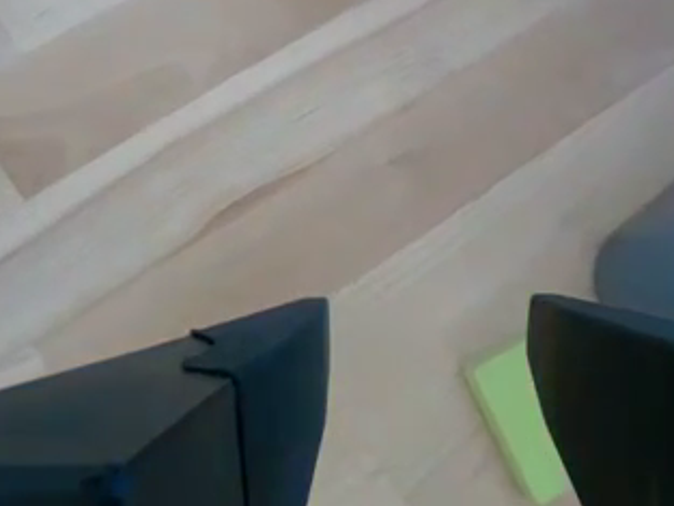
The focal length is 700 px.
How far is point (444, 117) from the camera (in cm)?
29.5
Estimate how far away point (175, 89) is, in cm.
27.4
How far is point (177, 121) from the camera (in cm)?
27.3
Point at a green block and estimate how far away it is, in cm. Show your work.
Pixel: (520, 429)
Opposite edges: (493, 354), (541, 504)
Size in the image = √((541 - 493)² + (504 - 354)²) = 157 px
Real size ≈ 6.1 cm
Distance = focal length × real size / size in the image = 700 × 6.1 / 157 = 27.2 cm
